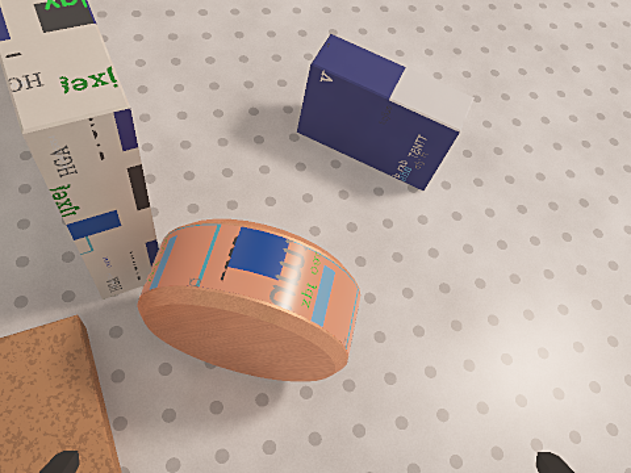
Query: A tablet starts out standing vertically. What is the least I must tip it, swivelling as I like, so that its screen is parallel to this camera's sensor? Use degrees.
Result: 61
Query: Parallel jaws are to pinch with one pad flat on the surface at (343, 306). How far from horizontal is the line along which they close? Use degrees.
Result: 36
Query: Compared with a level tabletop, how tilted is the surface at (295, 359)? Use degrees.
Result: 90
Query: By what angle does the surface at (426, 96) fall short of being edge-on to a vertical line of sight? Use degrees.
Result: 90
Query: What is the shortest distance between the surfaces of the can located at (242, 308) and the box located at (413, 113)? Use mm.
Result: 97
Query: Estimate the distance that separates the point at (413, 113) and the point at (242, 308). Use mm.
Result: 143
